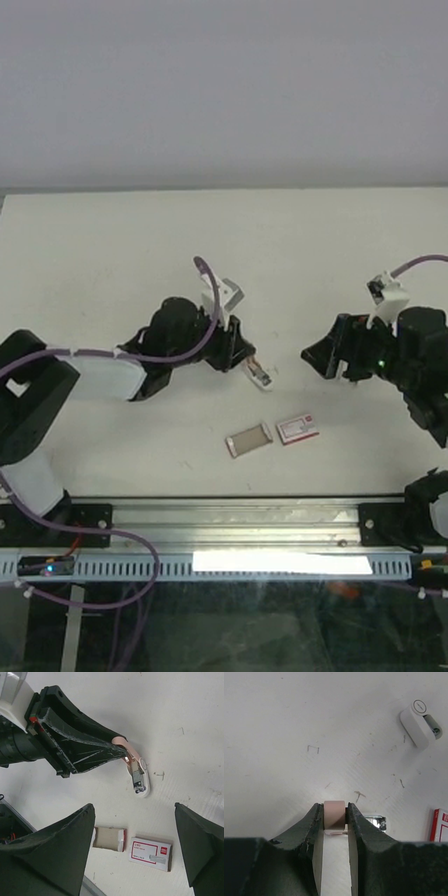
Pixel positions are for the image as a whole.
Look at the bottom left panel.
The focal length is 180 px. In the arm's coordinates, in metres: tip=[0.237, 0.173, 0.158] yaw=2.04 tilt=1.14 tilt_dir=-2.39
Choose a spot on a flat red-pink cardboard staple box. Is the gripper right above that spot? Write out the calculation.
Flat red-pink cardboard staple box: at (150, 853)
Where the gripper would land: (185, 812)
Offset right in the picture ≈ -0.052 m
Offset up in the picture ≈ -0.061 m
Picture right, in the arm's axes = (cos(yaw), sin(yaw)) = (cos(2.04), sin(2.04)) = (-0.452, 0.892)
Picture up, in the arm's axes = (-sin(yaw), cos(yaw)) = (-0.892, -0.452)
Move = offset right × picture right + offset up × picture up = -0.052 × (-0.452, 0.892) + (-0.061) × (-0.892, -0.452) = (0.078, -0.019) m
New position = tip + move = (0.237, 0.173) + (0.078, -0.019) = (0.315, 0.154) m
Length of the move = √(0.078² + (-0.019)²) = 0.080 m
Lined up (within 0.02 m)? 0.080 ≥ 0.02, so no
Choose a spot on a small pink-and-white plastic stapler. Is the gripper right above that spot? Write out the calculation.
Small pink-and-white plastic stapler: at (140, 776)
Where the gripper would land: (185, 812)
Offset right in the picture ≈ -0.064 m
Offset up in the picture ≈ 0.058 m
Picture right, in the arm's axes = (cos(yaw), sin(yaw)) = (cos(2.04), sin(2.04)) = (-0.452, 0.892)
Picture up, in the arm's axes = (-sin(yaw), cos(yaw)) = (-0.892, -0.452)
Move = offset right × picture right + offset up × picture up = -0.064 × (-0.452, 0.892) + 0.058 × (-0.892, -0.452) = (-0.023, -0.083) m
New position = tip + move = (0.237, 0.173) + (-0.023, -0.083) = (0.214, 0.090) m
Length of the move = √((-0.023)² + (-0.083)²) = 0.086 m
Lined up (within 0.02 m)? 0.086 ≥ 0.02, so no
